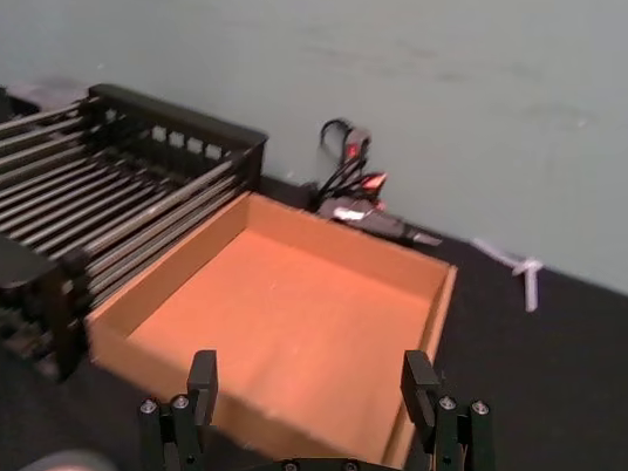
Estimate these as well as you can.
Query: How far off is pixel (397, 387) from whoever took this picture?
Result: Depth: 32.2 cm.
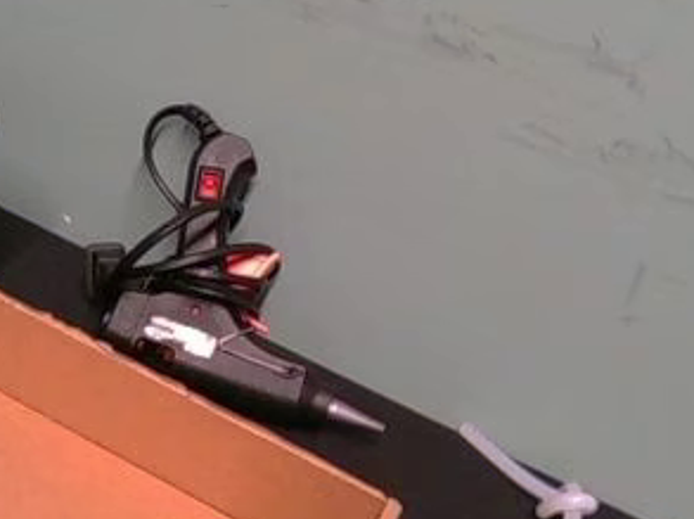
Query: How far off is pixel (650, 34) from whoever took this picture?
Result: Depth: 35.3 cm.
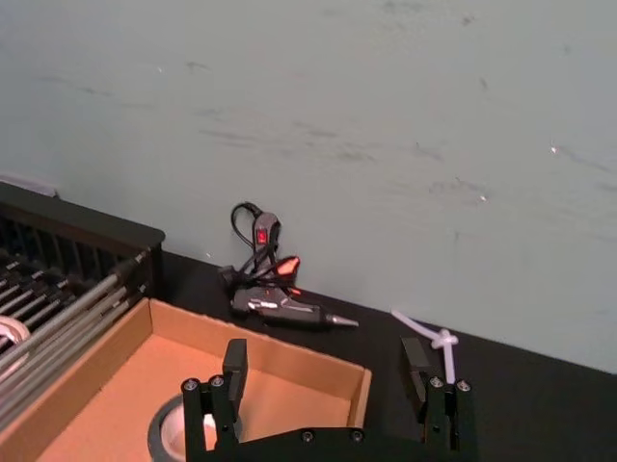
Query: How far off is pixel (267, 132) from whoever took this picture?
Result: Depth: 35.2 cm.
